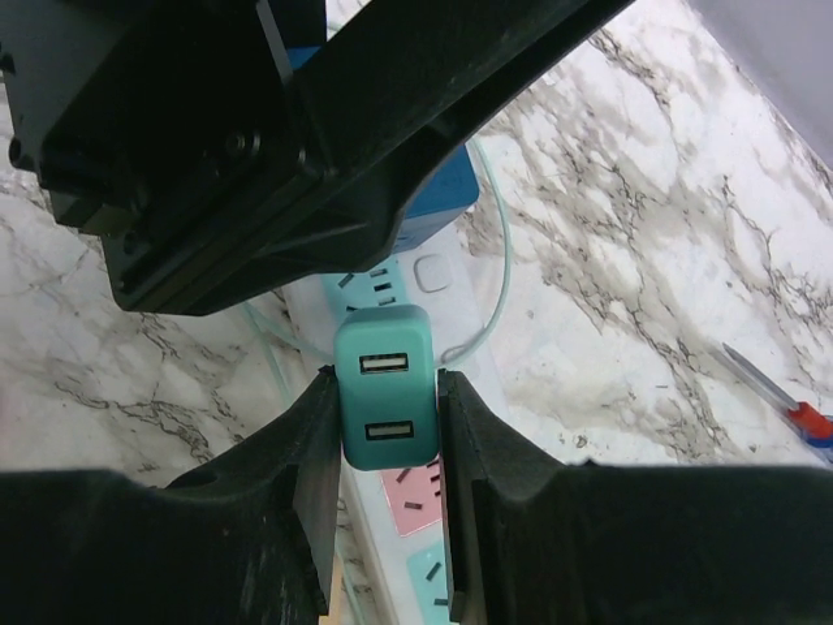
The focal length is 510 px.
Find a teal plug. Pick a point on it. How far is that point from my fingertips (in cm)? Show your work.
Where the fingertips would meet: pixel (400, 383), depth: about 14.9 cm
Teal plug: pixel (383, 344), depth: about 13.2 cm
Forward = object depth - fingertip depth = 13.2 - 14.9 = -1.7 cm
Right of the fingertips: about -0.4 cm
Down from the fingertips: about -1.2 cm
Straight-line distance = sqrt(forward^2 + right^2 + down^2) = sqrt((-1.7)^2 + (-0.4)^2 + (-1.2)^2) = 2.1 cm
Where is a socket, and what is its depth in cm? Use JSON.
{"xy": [426, 565], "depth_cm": 20.9}
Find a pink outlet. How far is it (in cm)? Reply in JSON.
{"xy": [411, 488], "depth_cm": 21.1}
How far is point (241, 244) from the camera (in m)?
0.083
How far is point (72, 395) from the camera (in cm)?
19.9
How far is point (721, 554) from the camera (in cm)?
3.1
